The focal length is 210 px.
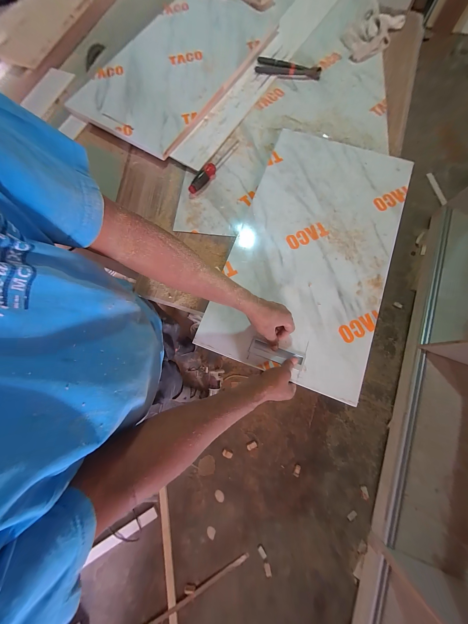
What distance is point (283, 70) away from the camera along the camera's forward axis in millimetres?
778

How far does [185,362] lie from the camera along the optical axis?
1.34m

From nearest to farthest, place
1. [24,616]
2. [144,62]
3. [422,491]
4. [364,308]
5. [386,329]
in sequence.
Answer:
[24,616] → [364,308] → [144,62] → [422,491] → [386,329]

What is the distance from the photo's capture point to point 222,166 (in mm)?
667

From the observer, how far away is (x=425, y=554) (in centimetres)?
103.8

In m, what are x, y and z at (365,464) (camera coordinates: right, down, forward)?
(0.762, 0.886, 1.247)

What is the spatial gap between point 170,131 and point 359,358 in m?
0.86

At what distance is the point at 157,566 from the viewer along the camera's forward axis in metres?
1.15

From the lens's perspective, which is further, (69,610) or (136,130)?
(136,130)

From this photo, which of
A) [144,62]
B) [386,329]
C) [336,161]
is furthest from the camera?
[386,329]

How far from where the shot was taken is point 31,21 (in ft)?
3.15

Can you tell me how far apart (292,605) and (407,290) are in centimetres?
191.9

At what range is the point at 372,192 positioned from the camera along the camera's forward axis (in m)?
0.62

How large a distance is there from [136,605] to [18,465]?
1759 mm

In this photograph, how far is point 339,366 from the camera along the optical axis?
49.7 centimetres

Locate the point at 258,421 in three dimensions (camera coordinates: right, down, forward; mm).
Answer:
(147, 644, 1267)

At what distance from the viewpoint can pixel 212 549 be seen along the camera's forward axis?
1.11 meters

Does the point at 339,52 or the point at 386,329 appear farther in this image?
the point at 386,329

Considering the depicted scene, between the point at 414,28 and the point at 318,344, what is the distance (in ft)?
4.52

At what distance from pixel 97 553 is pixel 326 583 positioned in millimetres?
1194

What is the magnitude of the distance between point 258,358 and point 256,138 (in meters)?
0.70

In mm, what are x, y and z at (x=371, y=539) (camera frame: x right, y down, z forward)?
(705, 1165, 1100)

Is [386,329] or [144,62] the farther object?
[386,329]
